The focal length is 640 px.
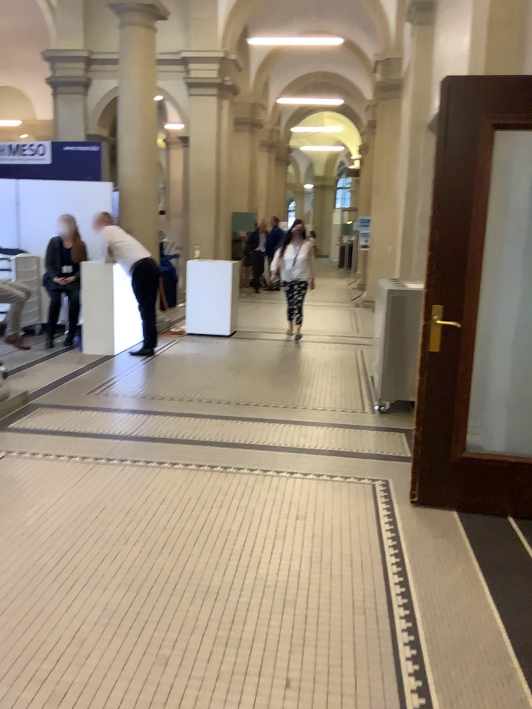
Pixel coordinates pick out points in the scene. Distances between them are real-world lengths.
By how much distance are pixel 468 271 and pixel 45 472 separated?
8.42ft

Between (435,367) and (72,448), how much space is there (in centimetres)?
239

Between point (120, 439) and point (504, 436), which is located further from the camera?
point (120, 439)

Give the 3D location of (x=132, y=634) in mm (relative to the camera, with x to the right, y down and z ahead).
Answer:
(-470, 985, 2284)

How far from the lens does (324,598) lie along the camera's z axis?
2.54 meters

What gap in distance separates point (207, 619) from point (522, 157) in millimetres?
2900

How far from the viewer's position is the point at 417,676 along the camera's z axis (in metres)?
2.11

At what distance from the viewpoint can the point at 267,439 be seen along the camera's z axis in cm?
446

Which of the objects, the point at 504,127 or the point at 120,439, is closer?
the point at 504,127

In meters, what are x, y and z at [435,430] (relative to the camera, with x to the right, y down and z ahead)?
(0.87, 0.39, 3.27)

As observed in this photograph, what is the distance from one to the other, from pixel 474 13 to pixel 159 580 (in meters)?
3.73

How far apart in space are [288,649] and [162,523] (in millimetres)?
1091

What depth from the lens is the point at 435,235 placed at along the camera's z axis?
3.13m

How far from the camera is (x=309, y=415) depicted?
487cm

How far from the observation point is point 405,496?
3.52 metres

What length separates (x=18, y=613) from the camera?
241cm

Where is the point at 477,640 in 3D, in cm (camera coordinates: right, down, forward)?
(75, 102, 230)

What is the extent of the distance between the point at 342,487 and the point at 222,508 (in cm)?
75

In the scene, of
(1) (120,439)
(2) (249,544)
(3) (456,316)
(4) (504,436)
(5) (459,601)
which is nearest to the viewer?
(5) (459,601)

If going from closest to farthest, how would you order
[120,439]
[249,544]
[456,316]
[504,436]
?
[249,544] → [456,316] → [504,436] → [120,439]

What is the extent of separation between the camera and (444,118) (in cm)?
302

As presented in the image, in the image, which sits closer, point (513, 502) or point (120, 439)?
point (513, 502)

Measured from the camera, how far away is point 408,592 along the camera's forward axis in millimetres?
2587
